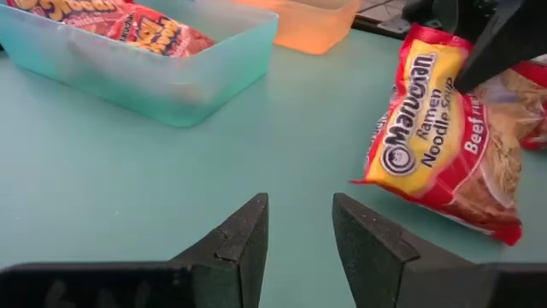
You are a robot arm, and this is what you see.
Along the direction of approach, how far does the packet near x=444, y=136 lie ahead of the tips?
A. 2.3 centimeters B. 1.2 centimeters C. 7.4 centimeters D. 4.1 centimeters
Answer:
C
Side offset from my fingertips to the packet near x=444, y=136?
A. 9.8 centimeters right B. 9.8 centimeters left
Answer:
A
